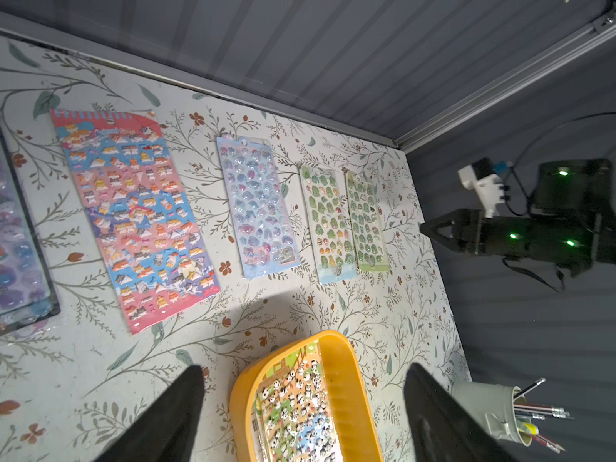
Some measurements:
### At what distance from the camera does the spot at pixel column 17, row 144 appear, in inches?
8.9 in.

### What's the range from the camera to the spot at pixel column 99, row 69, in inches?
11.2 in.

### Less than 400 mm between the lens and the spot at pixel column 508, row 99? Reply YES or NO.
NO.

